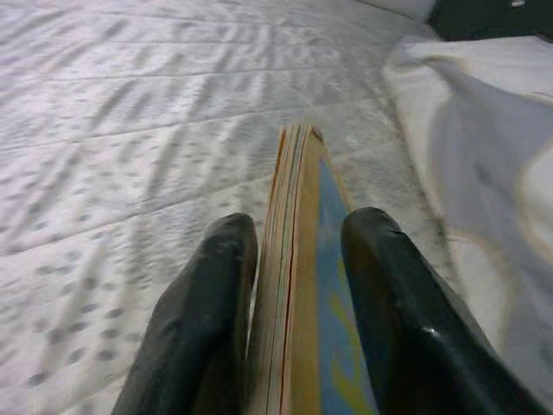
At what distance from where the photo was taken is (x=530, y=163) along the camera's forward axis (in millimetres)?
264

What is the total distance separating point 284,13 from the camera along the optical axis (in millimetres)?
795

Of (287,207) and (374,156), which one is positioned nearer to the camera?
(287,207)

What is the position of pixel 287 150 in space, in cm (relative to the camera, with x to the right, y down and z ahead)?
(0.4, -2.5, 15.1)

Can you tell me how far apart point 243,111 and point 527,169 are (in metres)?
0.292

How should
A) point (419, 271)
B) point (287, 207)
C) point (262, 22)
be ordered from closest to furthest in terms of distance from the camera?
point (419, 271)
point (287, 207)
point (262, 22)

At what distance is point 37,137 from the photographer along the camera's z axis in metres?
0.295

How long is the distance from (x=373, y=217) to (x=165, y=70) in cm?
42.6

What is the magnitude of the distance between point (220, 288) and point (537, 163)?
286 mm

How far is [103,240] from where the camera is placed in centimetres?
23.9

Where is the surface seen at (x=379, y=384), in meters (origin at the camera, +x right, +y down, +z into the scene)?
(0.020, 0.035, 0.069)

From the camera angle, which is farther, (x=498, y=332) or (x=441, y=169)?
(x=441, y=169)

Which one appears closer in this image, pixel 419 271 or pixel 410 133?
pixel 419 271

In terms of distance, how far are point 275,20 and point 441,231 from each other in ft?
1.917

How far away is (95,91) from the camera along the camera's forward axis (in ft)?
1.209

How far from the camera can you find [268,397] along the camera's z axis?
7.1cm

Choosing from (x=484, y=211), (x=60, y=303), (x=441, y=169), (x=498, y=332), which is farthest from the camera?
(x=441, y=169)

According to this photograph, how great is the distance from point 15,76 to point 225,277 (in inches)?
15.85

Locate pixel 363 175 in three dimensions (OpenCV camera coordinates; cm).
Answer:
(9.9, -3.7, 40.4)

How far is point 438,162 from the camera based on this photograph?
369mm

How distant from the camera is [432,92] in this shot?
16.18 inches

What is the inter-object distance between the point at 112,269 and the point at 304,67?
0.477m

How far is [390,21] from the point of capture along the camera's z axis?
1042 mm
